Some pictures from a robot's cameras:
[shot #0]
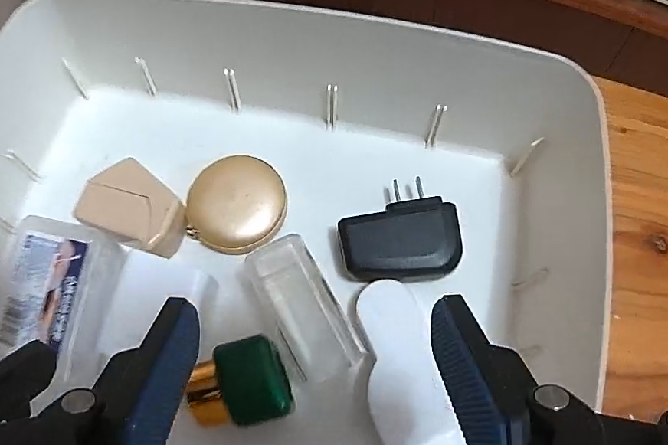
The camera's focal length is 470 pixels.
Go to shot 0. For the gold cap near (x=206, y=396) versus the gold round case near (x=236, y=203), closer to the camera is the gold cap.
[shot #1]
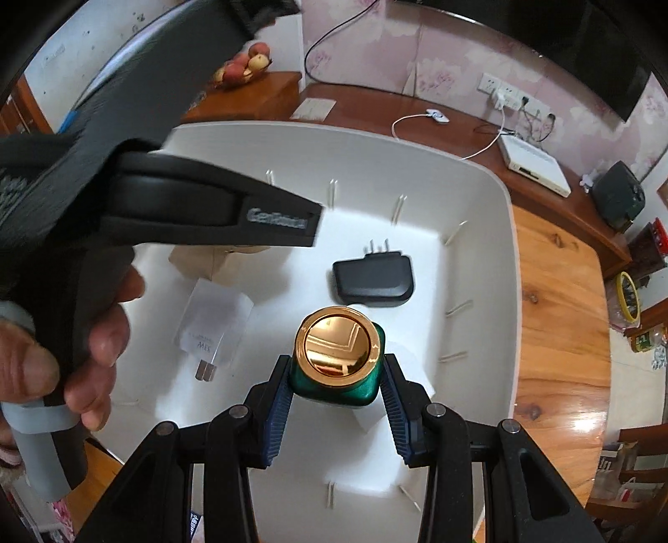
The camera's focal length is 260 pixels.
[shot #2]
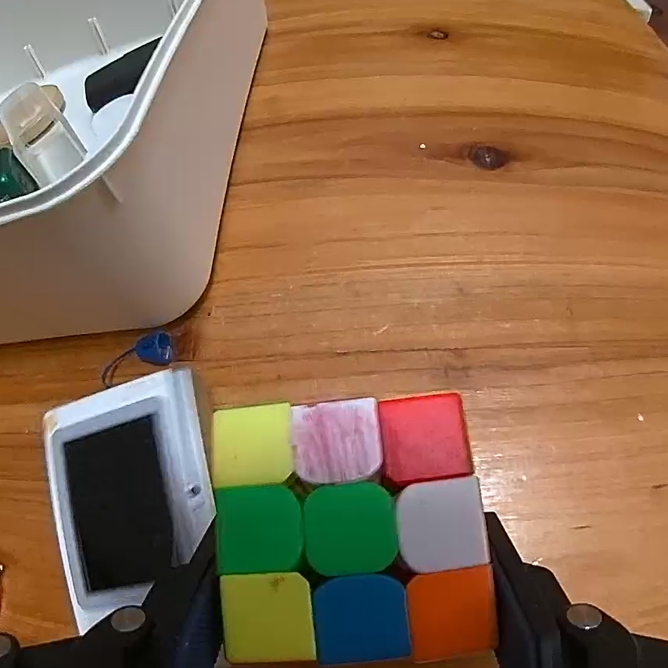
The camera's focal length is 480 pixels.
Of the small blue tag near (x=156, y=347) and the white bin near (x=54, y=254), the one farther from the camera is the small blue tag.
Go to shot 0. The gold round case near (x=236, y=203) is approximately 2.1 inches in width.
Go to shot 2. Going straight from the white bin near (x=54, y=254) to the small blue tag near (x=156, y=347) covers 2.2 inches.
